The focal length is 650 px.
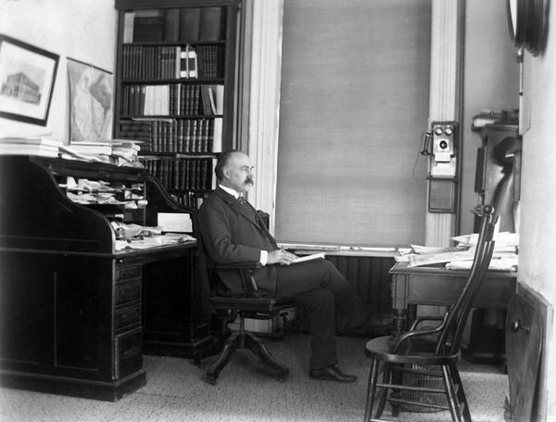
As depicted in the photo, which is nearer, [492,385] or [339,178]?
[492,385]

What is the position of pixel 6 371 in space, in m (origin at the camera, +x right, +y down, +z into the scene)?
(-1.42, 0.84, 3.42)

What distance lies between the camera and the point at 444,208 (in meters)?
4.53

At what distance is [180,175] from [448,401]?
290 centimetres

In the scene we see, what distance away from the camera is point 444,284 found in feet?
8.70

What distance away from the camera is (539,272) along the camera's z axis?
6.38ft

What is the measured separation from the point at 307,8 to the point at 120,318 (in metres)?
2.81

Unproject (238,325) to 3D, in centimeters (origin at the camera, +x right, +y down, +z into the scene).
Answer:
(-29, 84, 482)

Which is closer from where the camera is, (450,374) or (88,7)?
(450,374)

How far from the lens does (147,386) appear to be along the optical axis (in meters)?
3.46

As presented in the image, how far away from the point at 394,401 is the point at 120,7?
142 inches

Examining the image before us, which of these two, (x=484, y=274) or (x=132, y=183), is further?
(x=132, y=183)

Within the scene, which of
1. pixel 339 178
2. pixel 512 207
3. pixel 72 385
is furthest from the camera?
pixel 339 178

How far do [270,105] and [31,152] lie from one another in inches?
77.0

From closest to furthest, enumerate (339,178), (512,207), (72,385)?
(72,385), (512,207), (339,178)

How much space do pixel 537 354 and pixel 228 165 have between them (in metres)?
2.41

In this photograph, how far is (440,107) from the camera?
4520 mm

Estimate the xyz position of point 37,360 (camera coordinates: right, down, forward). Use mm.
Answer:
(-1239, 768, 3367)

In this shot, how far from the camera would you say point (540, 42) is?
1912mm

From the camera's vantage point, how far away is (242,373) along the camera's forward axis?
3725 mm

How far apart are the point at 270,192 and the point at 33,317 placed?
1.99 metres

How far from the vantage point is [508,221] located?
13.5ft

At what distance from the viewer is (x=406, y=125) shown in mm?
4766
